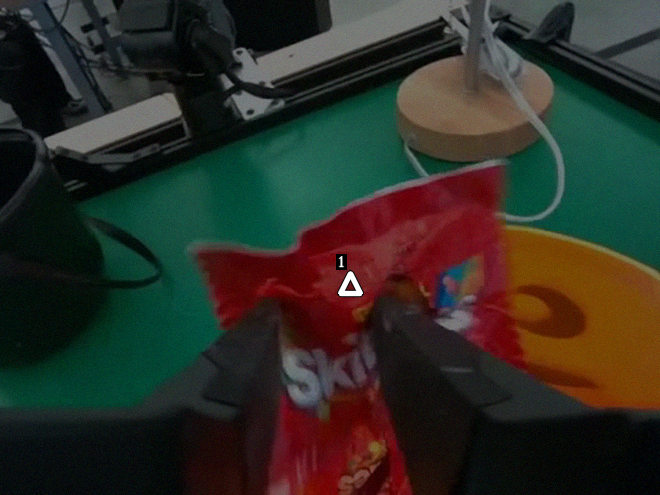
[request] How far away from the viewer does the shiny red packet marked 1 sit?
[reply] 106 millimeters
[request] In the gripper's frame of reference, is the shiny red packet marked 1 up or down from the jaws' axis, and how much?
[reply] 10 millimeters up
